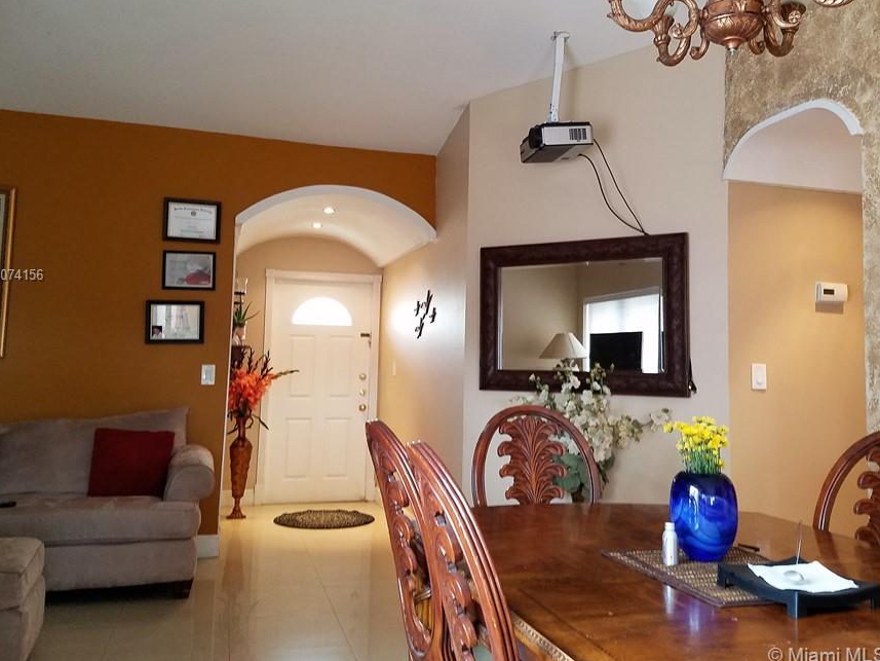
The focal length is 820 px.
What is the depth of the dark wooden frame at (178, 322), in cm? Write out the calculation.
Edge pixels: (145, 322), (204, 322)
True size ≈ 39.1 cm
Size in the image = 204 - 145 = 59 px
Depth = focal length · true size / size in the image = 820 · 39.1 / 59 = 543.4 cm
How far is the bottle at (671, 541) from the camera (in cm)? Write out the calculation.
Edge pixels: (669, 521), (669, 567)
True size ≈ 12.2 cm
Size in the image = 567 - 521 = 46 px
Depth = focal length · true size / size in the image = 820 · 12.2 / 46 = 217.5 cm
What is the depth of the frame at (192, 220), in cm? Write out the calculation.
Edge pixels: (162, 221), (220, 221)
True size ≈ 38.8 cm
Size in the image = 220 - 162 = 58 px
Depth = focal length · true size / size in the image = 820 · 38.8 / 58 = 548.6 cm
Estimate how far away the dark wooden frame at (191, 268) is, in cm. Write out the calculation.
Edge pixels: (161, 270), (215, 270)
True size ≈ 35.7 cm
Size in the image = 215 - 161 = 54 px
Depth = focal length · true size / size in the image = 820 · 35.7 / 54 = 542.1 cm
